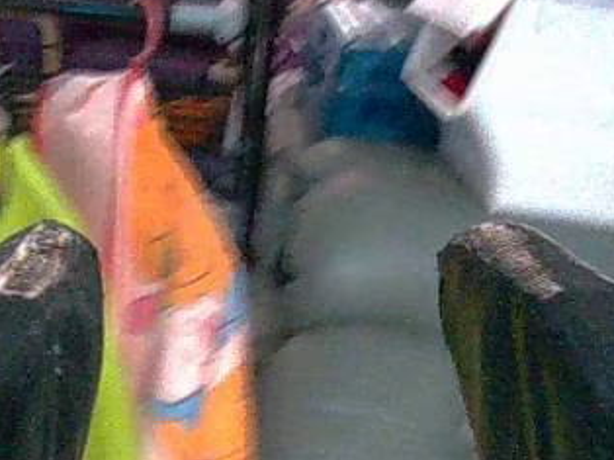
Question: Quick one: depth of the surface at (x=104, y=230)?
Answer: approx. 26.4 inches

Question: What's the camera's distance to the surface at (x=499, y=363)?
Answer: approx. 3.4 inches

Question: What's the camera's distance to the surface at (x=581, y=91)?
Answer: approx. 36.7 inches

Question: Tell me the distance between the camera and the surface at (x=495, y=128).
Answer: approx. 37.4 inches

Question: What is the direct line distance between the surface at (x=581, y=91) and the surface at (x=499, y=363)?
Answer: approx. 35.9 inches

